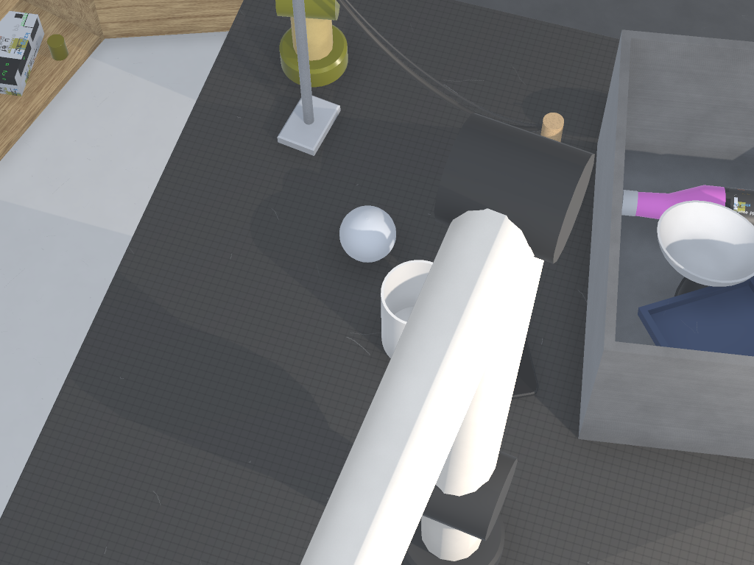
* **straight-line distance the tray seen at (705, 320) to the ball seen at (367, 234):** 0.39 m
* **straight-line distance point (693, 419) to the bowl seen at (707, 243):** 0.24 m
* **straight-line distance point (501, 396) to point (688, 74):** 0.59 m
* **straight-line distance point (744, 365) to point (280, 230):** 0.60 m
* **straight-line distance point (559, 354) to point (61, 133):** 1.53 m
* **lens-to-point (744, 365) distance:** 1.38 m
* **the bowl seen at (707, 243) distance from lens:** 1.64 m
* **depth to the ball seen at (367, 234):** 1.64 m
